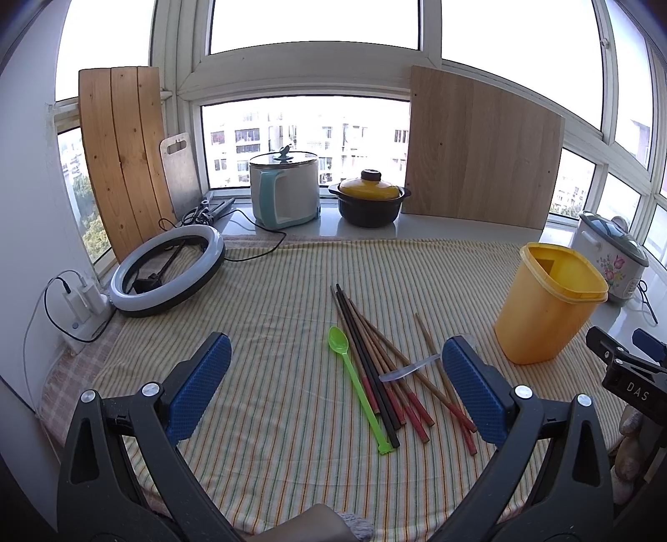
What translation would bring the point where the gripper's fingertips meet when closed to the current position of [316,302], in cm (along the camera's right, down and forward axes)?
(-2.7, 2.2, 24.9)

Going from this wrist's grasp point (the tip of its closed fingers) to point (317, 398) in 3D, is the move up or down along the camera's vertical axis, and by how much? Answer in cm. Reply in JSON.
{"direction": "down", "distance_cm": 11.1}

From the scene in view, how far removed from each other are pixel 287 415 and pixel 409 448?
0.428 ft

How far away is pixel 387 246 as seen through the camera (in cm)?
51.6

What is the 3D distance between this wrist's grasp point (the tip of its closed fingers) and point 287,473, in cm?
17.2

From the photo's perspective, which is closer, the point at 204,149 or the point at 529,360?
the point at 529,360

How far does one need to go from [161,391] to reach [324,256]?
42.5 centimetres

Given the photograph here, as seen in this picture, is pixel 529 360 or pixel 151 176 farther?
pixel 151 176

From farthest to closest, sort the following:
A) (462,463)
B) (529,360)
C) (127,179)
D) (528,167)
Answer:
(528,167) > (127,179) > (529,360) > (462,463)

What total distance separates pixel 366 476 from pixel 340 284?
0.29m

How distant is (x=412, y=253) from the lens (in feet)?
1.64

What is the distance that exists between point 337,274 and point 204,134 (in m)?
0.62

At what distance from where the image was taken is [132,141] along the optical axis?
0.38 meters

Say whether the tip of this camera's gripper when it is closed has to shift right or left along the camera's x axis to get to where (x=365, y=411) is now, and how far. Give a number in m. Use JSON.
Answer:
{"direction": "right", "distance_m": 0.033}

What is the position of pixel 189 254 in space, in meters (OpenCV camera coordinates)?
(-0.285, -0.019, 0.446)

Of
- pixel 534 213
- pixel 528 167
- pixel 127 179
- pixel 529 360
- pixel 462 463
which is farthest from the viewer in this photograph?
pixel 534 213

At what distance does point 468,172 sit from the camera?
60.6 centimetres

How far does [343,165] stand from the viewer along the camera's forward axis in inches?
28.22

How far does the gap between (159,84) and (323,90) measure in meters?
0.44

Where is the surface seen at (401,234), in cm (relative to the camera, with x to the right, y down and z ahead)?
(15.3, -6.7, 57.1)

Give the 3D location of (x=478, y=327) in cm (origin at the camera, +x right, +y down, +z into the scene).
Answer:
(21.9, 9.6, 33.6)

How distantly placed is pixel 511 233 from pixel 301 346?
2.240ft

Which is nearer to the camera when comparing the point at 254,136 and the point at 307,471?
the point at 307,471

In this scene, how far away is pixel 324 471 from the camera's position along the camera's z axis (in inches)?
7.12

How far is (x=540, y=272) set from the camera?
0.715 ft

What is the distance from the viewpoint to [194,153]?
0.64m

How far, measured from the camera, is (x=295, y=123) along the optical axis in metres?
0.65
